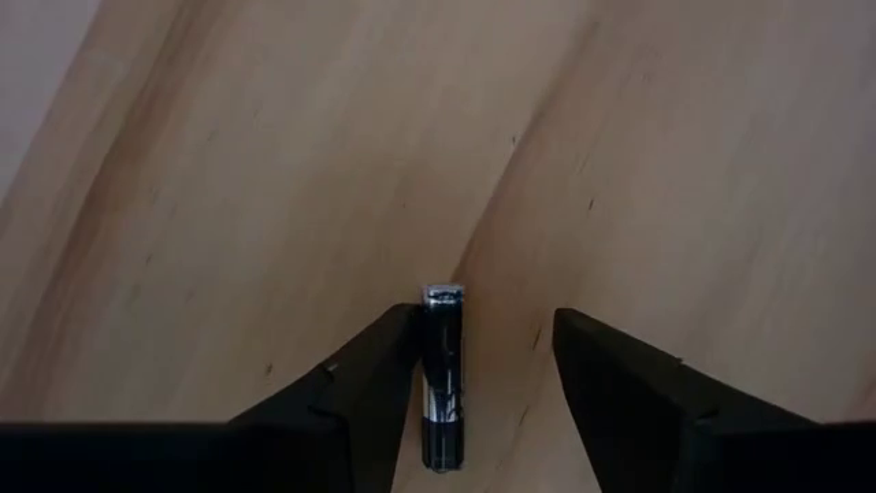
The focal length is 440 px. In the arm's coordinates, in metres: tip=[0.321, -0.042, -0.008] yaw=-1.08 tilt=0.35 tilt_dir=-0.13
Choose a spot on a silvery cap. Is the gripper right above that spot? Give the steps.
Silvery cap: at (441, 373)
Where the gripper would land: (481, 327)
Error right in the image ≈ -0.013 m
Error up in the image ≈ -0.007 m
Image right, in the arm's axes = (cos(yaw), sin(yaw)) = (cos(-1.08), sin(-1.08)) = (0.471, -0.882)
Image up, in the arm's axes = (-sin(yaw), cos(yaw)) = (0.882, 0.471)
Move = error right × image right + error up × image up = -0.013 × (0.471, -0.882) + (-0.007) × (0.882, 0.471) = (-0.012, 0.008) m
Target = tip + move = (0.321, -0.042) + (-0.012, 0.008) = (0.309, -0.034) m
Length of the move = √((-0.012)² + 0.008²) = 0.014 m
Lined up (within 0.02 m)? 0.014 < 0.02, so yes
